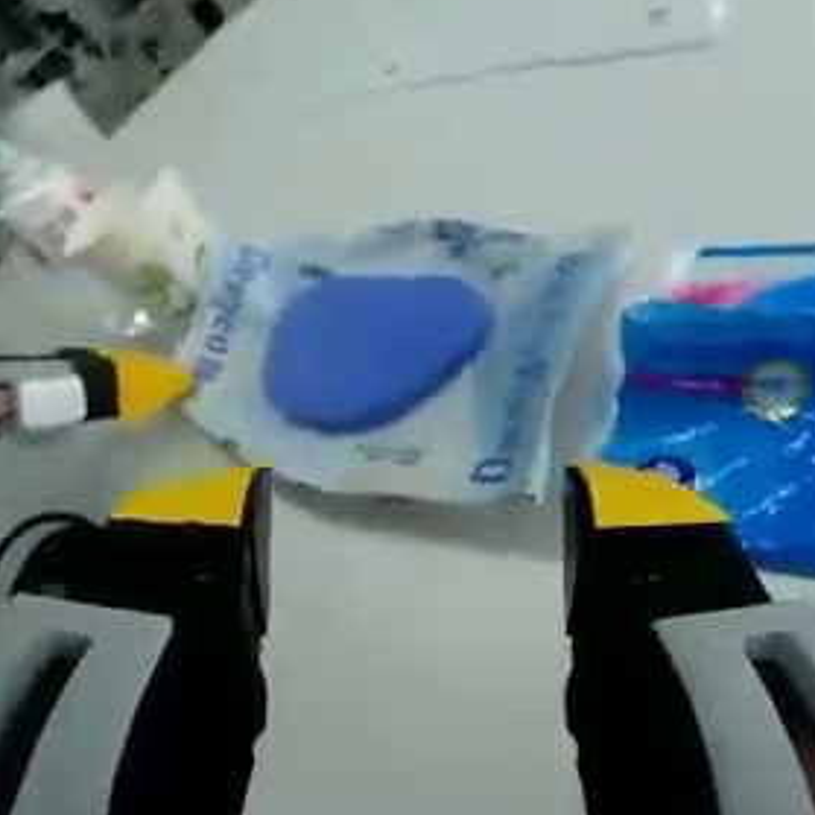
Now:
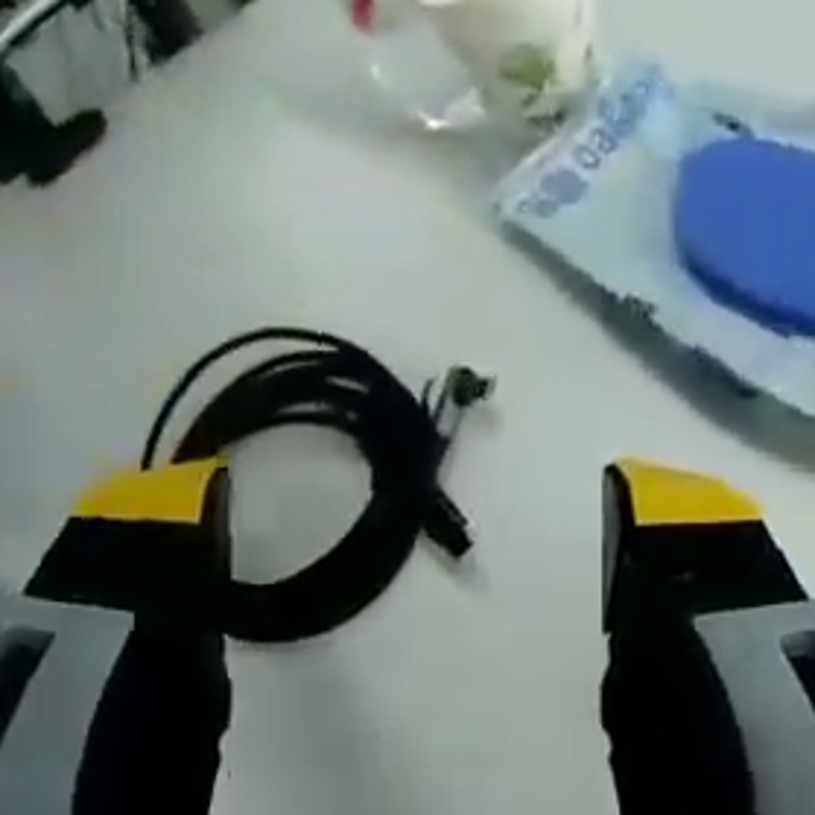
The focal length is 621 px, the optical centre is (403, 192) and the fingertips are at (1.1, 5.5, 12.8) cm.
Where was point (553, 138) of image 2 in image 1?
[192, 330]
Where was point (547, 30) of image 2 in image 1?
[153, 248]
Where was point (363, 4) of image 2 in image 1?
[40, 257]
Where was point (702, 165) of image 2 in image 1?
[288, 317]
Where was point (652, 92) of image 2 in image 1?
[248, 270]
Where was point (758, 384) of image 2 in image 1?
[307, 480]
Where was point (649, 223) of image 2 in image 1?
[255, 377]
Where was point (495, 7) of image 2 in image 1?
[119, 239]
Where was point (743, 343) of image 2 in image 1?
[303, 452]
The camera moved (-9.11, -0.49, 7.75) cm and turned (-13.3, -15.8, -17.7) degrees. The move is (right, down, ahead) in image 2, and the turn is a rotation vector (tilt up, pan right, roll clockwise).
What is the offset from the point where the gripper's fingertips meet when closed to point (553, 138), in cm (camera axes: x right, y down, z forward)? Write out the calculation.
Same point in image 1: (192, 330)
Lens distortion: too large to triangulate
Depth by eye ≈ 24.6 cm
Right of the camera ≈ 6.1 cm
Down from the camera ≈ -2.2 cm
Offset = (right, down, depth) − fingertips = (6.1, -2.2, 24.6) − (1.1, 5.5, 12.8) = (5.0, -7.7, 11.8) cm
Would closing now pinch that exact spot? no
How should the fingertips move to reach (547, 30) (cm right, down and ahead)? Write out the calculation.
Same point in image 1: (153, 248)
Lens distortion: too large to triangulate
Depth by eye ≈ 23.1 cm
Right of the camera ≈ 5.6 cm
Down from the camera ≈ -6.3 cm
Offset = (right, down, depth) − fingertips = (5.6, -6.3, 23.1) − (1.1, 5.5, 12.8) = (4.5, -11.8, 10.3) cm
Would closing now pinch that exact spot? no
